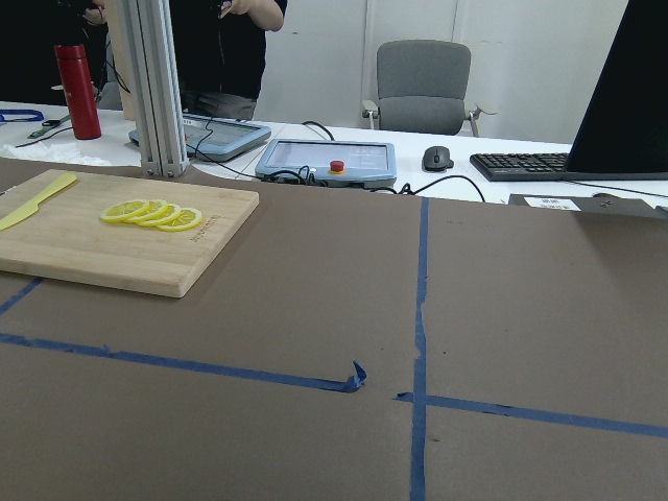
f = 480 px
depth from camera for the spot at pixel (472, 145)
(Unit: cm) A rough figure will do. About 128 cm from the camera.
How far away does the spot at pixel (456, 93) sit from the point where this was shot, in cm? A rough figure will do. Its depth is about 228 cm.
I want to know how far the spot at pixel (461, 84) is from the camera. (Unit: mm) About 2258 mm from the camera.
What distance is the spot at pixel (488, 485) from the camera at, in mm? 318 mm, roughly.
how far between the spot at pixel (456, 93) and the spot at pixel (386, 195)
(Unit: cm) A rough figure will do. Roughly 176 cm in a straight line.
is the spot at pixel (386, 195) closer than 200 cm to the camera Yep.
